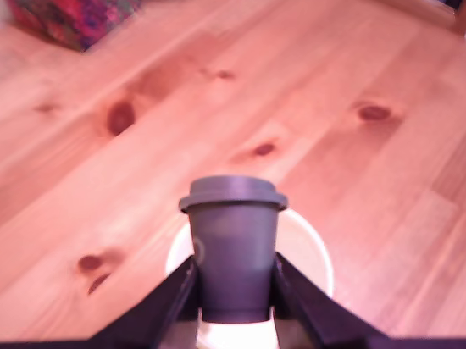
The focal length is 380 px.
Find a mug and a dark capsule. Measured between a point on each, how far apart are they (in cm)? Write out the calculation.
Mug: pixel (310, 241), depth ≈ 20.1 cm
Dark capsule: pixel (232, 247), depth ≈ 11.1 cm
Offset across the image ≈ 4.6 cm
Depth offset = 20.1 − 11.1 = 9.0 cm
Distance = √(offset across the image² + depth offset²) = √(4.6² + 9.0²) = 10.1 cm
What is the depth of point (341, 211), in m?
0.296
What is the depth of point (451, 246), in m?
0.278
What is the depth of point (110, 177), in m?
0.319
